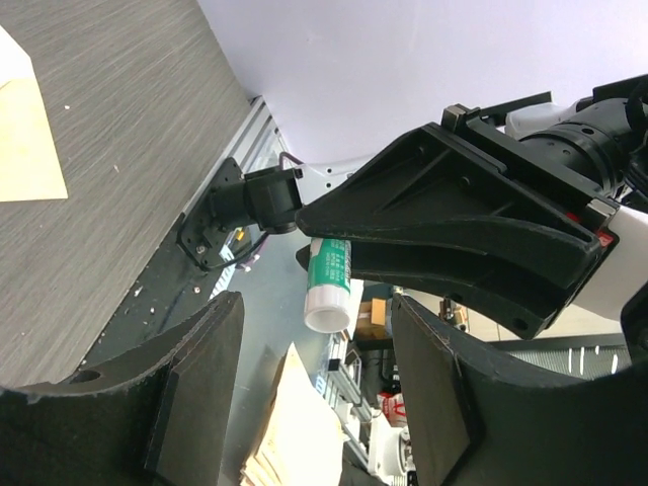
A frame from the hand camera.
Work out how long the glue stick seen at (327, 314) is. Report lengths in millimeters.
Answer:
around 42 mm
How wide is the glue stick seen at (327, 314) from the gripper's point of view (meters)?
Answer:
around 0.018 m
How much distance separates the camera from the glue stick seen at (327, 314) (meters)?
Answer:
around 0.160 m
